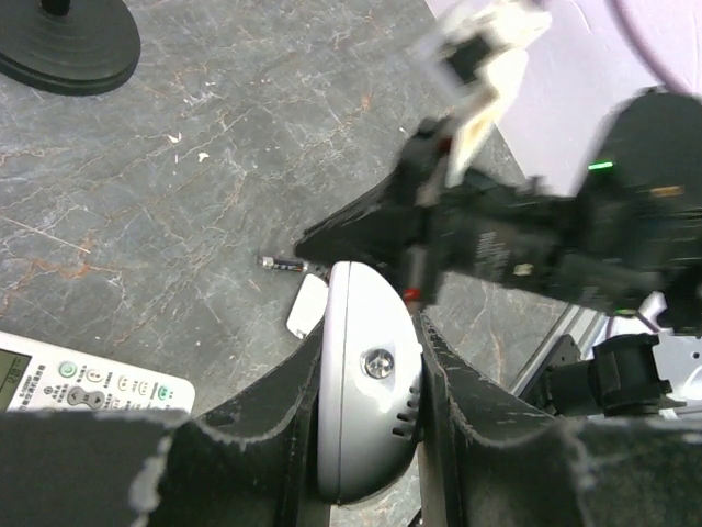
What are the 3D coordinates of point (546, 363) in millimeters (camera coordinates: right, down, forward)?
(247, 127, 579)

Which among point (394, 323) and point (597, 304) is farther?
point (597, 304)

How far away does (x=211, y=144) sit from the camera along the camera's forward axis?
1.332 ft

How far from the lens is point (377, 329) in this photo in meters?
0.09

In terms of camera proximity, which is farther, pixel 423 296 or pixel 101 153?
pixel 101 153

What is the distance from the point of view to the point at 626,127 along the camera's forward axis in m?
0.17

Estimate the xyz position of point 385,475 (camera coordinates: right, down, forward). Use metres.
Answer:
(0.006, 0.039, 0.086)

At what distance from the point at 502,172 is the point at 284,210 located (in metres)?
0.41

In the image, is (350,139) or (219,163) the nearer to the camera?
(219,163)

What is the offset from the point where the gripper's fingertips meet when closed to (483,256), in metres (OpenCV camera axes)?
(0.061, -0.023, 0.094)

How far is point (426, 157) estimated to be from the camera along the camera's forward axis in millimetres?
230

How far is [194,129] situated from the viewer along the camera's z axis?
0.40 m

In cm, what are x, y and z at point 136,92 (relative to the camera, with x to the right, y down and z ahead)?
(-16.8, -13.4, 38.1)

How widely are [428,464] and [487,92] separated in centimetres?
16.3

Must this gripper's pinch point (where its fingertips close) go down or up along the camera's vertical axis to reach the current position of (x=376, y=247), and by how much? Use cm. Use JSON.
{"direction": "up", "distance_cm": 2.9}

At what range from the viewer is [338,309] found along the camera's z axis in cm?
8.9

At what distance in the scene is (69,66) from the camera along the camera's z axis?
13.38 inches

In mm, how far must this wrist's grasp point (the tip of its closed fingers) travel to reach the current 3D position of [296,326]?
248

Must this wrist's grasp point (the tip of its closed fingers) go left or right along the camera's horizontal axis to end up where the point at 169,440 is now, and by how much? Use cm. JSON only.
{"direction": "left", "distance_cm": 2.1}

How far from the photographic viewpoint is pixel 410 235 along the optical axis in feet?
0.84

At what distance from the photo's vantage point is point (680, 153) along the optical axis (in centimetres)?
16.4

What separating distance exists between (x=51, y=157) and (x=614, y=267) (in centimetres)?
35.1

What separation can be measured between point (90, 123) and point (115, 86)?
39 mm

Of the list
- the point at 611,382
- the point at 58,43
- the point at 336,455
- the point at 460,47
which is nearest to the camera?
the point at 336,455

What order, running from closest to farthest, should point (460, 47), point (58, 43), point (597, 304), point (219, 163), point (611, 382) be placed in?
point (460, 47)
point (597, 304)
point (58, 43)
point (219, 163)
point (611, 382)

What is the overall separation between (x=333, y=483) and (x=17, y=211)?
30.8cm

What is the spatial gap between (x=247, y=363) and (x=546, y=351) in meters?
0.41
